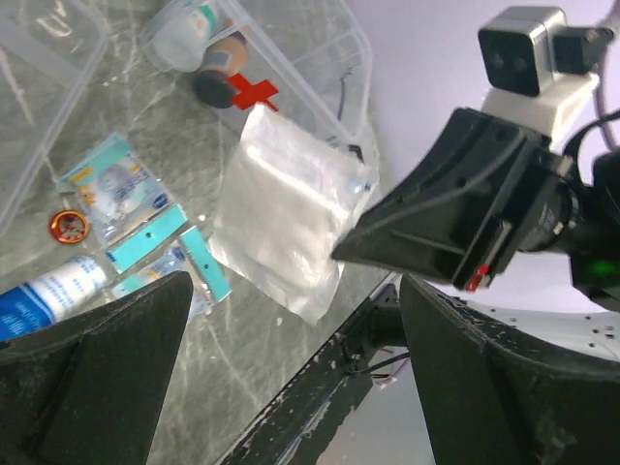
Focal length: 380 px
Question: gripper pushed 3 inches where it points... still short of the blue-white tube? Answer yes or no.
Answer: No.

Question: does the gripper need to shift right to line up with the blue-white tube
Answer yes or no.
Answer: No.

